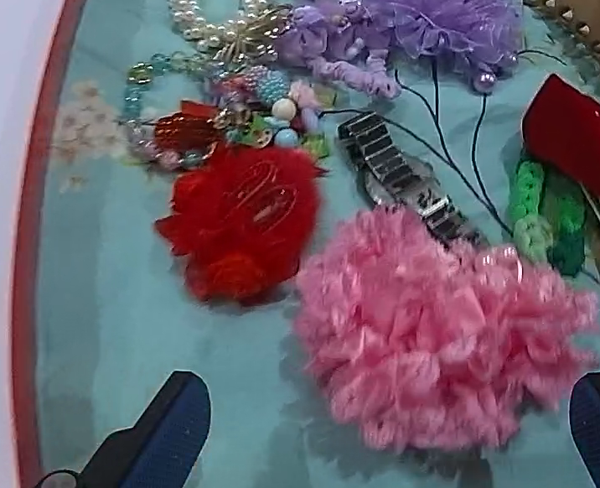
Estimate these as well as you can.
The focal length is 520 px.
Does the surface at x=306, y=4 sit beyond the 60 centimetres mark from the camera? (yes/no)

No

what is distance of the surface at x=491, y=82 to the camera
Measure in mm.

223 millimetres

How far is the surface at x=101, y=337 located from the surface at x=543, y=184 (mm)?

184 millimetres

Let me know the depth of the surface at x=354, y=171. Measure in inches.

8.3 inches

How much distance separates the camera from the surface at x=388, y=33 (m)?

0.222 metres

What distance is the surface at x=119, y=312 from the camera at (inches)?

6.7 inches

